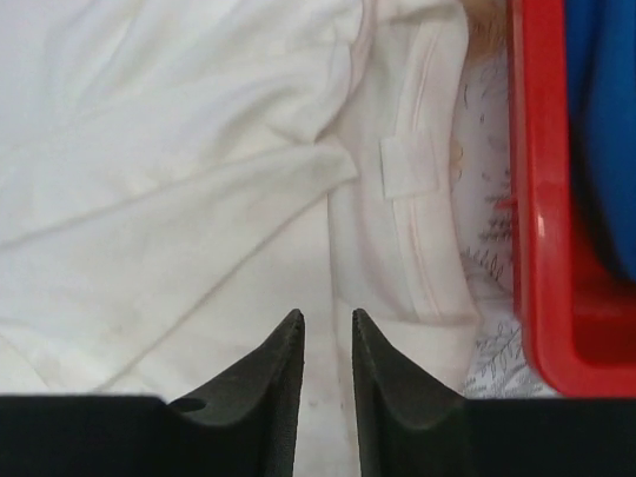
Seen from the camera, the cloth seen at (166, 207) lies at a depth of 247mm.
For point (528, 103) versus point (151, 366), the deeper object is point (151, 366).
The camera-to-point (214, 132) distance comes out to 247mm.
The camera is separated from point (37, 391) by 252mm.
